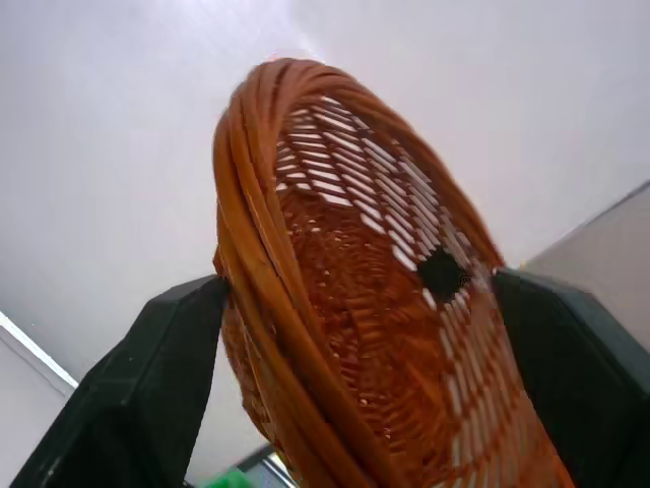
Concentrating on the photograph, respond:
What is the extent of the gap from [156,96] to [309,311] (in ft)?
1.59

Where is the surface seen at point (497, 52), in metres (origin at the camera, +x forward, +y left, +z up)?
(0.434, -0.188, 0.212)

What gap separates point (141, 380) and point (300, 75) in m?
0.12

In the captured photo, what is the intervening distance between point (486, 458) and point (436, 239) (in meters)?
0.11

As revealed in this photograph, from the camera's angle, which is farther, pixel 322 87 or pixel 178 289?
pixel 322 87

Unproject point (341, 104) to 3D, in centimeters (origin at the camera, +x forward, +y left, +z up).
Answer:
(18.7, -0.8, 6.6)

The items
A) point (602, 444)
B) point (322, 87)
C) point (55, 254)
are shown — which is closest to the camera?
point (602, 444)

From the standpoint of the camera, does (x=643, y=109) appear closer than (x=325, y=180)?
No

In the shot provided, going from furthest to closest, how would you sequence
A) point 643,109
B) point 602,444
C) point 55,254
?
point 55,254, point 643,109, point 602,444

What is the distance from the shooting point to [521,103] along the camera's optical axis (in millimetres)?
442

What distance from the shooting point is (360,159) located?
0.21 m

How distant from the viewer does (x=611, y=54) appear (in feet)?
1.32

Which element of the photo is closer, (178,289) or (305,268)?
(178,289)

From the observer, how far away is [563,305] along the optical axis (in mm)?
77

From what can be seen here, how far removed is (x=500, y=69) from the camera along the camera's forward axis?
1.437ft

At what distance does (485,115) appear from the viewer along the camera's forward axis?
0.46m

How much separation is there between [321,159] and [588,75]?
1.209 ft

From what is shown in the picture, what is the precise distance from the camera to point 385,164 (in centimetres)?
20.7

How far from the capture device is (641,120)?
0.41 m

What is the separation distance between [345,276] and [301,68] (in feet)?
0.36

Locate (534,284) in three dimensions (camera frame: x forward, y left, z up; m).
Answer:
(0.086, -0.045, -0.008)

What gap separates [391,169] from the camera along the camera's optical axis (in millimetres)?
207

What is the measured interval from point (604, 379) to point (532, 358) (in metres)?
0.02
